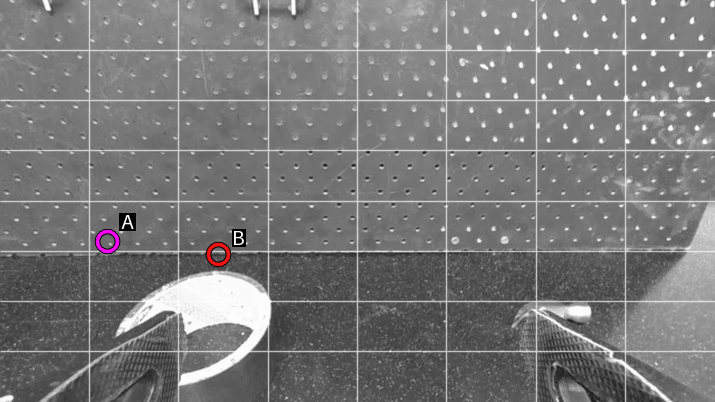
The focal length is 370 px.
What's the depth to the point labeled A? Approximately 34.7 cm
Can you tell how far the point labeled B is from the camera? Approximately 35.8 cm
